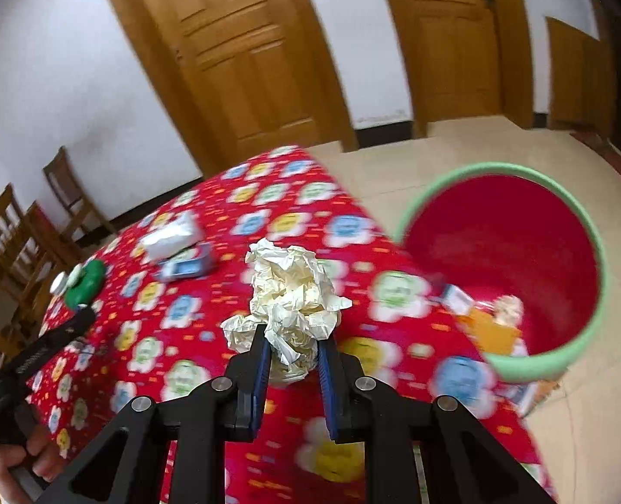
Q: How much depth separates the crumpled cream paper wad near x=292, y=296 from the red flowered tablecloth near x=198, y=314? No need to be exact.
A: By about 89 mm.
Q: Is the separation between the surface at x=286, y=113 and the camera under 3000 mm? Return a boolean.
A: True
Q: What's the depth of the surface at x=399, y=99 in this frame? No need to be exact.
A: 1261 mm, roughly.
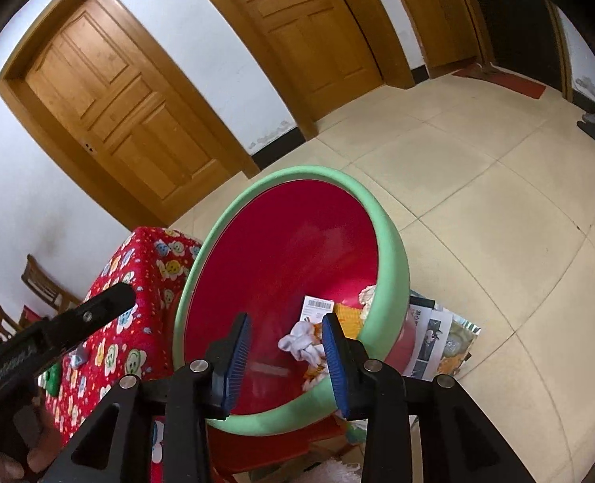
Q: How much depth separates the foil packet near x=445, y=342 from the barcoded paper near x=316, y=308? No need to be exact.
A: By about 91 mm.
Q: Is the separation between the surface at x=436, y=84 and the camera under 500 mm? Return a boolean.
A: False
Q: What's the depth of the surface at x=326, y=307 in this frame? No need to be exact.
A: 383 mm, roughly.
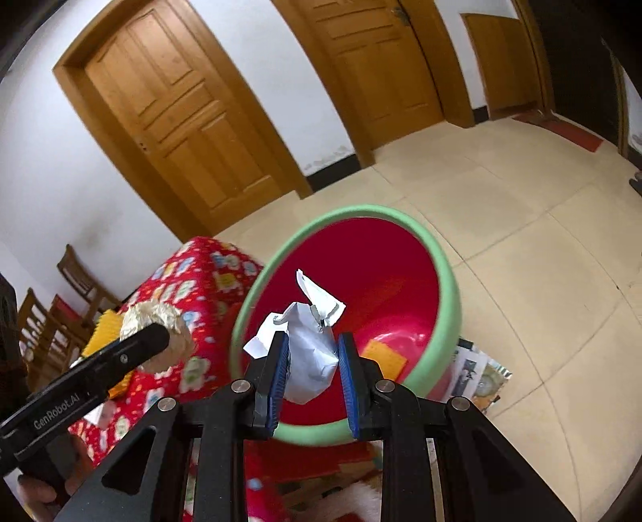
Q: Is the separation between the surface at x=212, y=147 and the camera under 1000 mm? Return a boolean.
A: False
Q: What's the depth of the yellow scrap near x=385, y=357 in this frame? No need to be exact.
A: 383 mm, roughly.
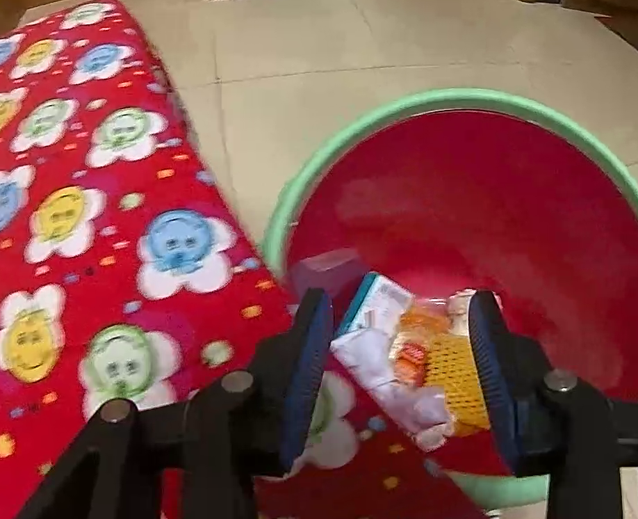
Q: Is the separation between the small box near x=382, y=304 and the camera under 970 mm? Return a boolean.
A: True
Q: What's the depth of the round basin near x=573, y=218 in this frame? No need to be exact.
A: 273 mm, roughly.
